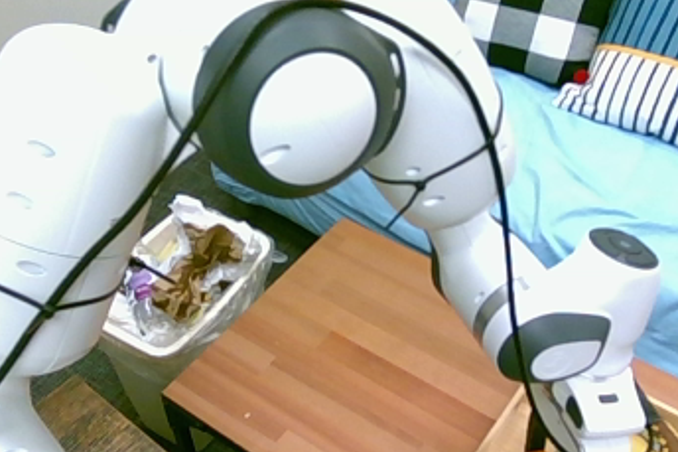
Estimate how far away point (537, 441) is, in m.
0.952
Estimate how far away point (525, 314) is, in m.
0.725
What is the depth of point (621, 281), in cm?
72.7
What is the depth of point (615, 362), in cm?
79.1
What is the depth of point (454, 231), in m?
0.569
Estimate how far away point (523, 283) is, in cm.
74.8
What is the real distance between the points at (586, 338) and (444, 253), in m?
0.151
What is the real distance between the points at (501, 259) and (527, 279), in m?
0.036
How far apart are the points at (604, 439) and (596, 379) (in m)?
0.059
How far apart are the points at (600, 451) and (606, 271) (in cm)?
19.1
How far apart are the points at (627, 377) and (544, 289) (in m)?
0.160
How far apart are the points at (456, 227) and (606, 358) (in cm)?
27.4
